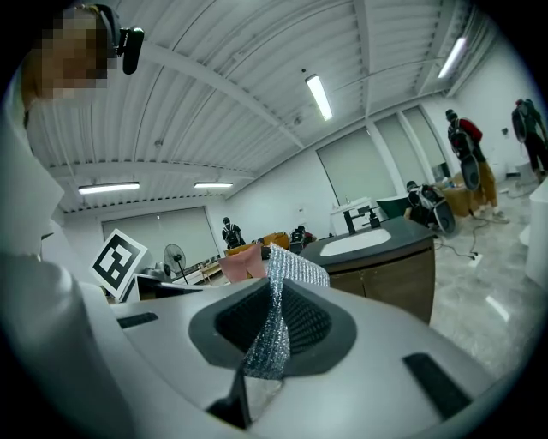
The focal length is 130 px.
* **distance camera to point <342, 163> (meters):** 3.05
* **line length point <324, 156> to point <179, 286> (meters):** 3.90
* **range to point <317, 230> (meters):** 3.56
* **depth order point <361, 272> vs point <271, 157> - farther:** point <271, 157>
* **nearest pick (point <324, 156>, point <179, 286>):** point <179, 286>
